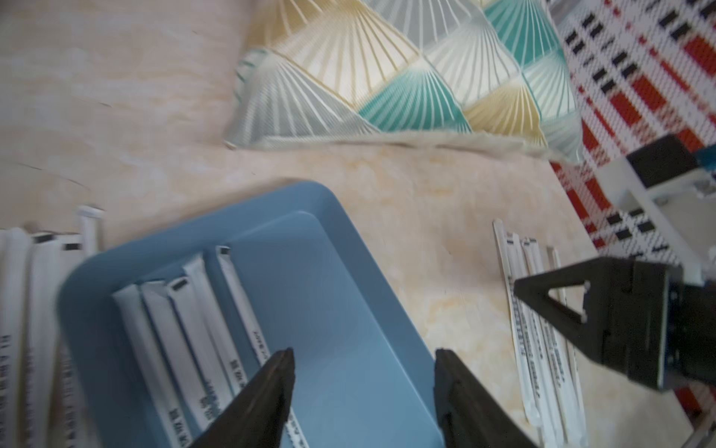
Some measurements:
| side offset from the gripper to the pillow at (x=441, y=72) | 7.0 centimeters right |
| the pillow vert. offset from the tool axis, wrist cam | 9.8 centimeters up |
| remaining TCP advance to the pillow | 19.2 centimeters |
